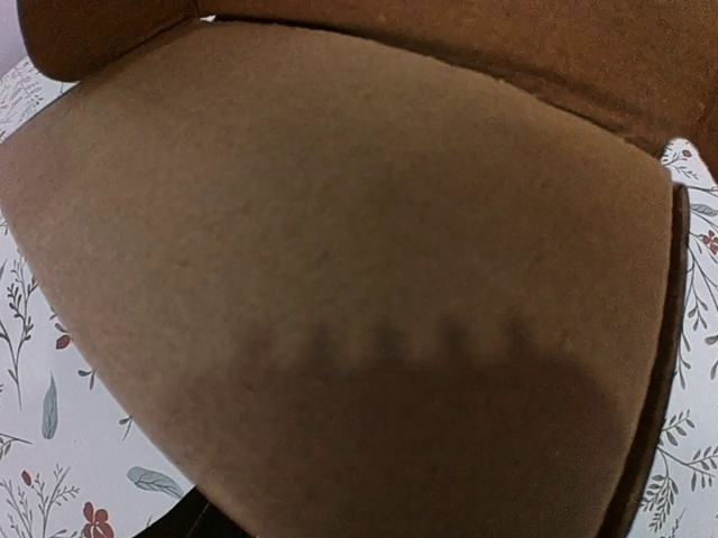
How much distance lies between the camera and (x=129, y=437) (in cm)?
12.1

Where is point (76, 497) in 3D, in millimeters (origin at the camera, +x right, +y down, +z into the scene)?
(-117, 95, 108)

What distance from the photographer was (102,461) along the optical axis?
0.116 metres

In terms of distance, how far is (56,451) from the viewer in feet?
0.383

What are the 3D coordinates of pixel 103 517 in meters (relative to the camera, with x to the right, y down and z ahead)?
(-0.101, 0.099, 0.104)

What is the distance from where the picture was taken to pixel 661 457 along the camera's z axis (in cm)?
10.2

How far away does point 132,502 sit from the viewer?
0.355 ft

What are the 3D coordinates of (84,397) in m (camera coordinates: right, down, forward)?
(-0.119, 0.057, 0.129)

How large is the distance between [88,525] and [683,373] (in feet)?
0.828

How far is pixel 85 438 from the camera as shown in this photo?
0.394 ft

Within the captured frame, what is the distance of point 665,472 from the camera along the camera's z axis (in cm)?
9.8

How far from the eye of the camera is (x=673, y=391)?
113 mm

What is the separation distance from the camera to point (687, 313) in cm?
12.7
